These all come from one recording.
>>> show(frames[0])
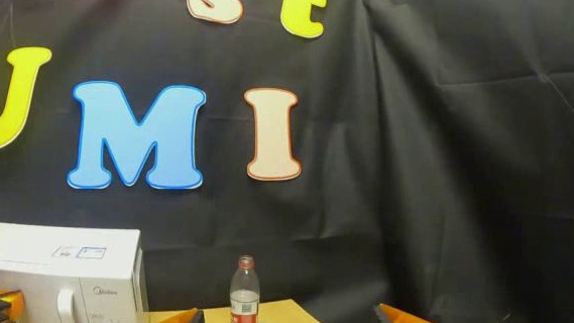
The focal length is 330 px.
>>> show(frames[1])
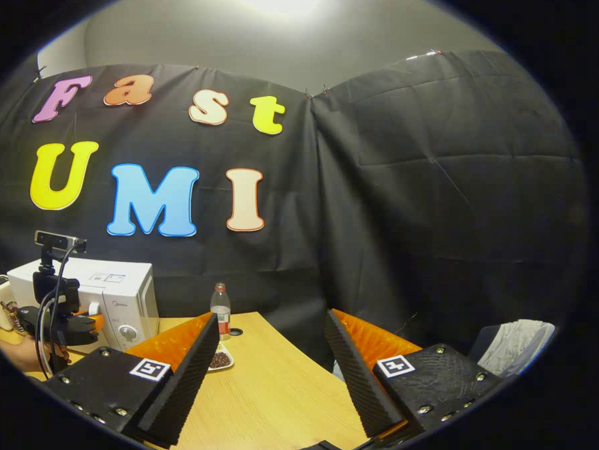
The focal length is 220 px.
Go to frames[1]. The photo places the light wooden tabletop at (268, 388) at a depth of 338 mm.
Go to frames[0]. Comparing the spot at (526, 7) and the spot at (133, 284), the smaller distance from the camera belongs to the spot at (133, 284).
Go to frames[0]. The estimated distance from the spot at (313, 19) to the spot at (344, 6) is 191 mm.
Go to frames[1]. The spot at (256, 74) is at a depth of 924 mm.
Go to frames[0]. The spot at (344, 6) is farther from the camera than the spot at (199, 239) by 331 mm.
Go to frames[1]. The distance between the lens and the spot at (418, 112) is 609 mm.
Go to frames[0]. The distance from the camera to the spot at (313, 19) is 1029 mm.
